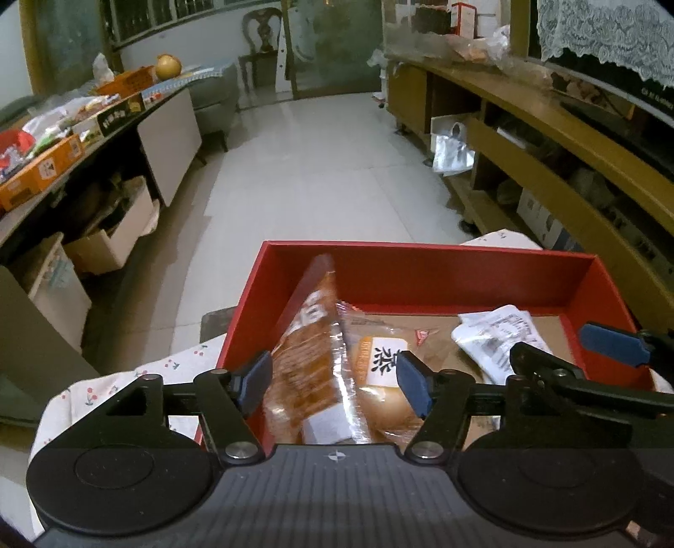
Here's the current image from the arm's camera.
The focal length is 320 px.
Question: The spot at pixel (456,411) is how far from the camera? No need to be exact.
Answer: 7cm.

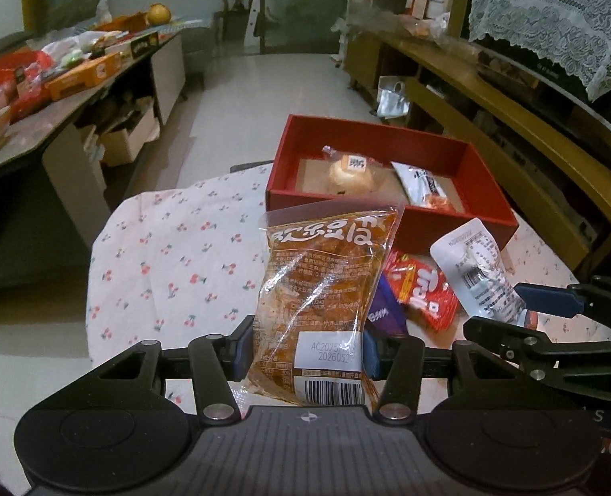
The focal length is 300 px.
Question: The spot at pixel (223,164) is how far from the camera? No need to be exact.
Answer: 94cm.

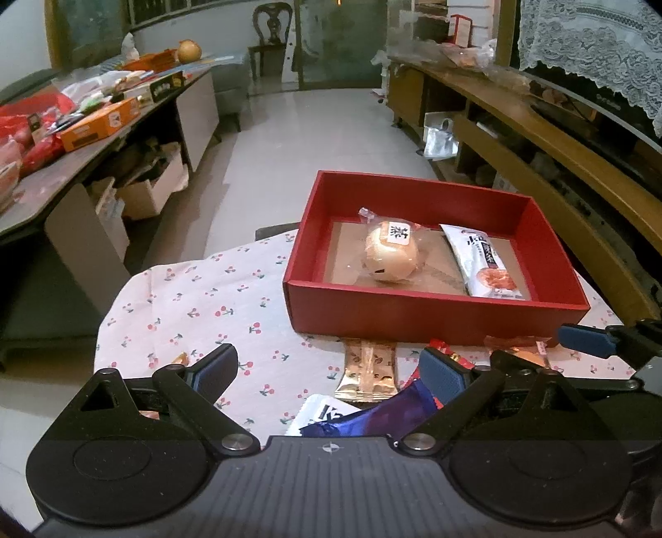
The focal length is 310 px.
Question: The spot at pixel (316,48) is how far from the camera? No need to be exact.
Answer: 203cm.

